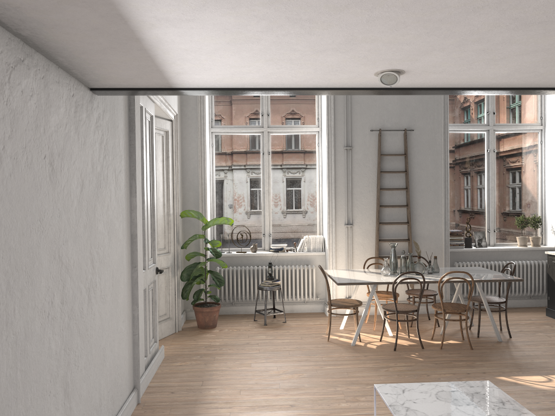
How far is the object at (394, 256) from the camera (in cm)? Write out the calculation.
Edge pixels: (393, 242), (394, 274)
True size ~ 40.8 cm
Size in pixels = sqrt((394 - 393)**2 + (274 - 242)**2) = 32 px
Focal length ~ 480 px
Depth = focal length * true size / size in pixels = 480 * 40.8 / 32 = 612.0 cm
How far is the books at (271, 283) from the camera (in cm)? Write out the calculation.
Edge pixels: (261, 283), (280, 283)
True size ~ 28.3 cm
Size in pixels = 280 - 261 = 19 px
Depth = focal length * true size / size in pixels = 480 * 28.3 / 19 = 714.9 cm
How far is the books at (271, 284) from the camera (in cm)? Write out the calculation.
Edge pixels: (259, 285), (281, 283)
True size ~ 31.7 cm
Size in pixels = sqrt((281 - 259)**2 + (285 - 283)**2) = 22 px
Depth = focal length * true size / size in pixels = 480 * 31.7 / 22 = 691.6 cm
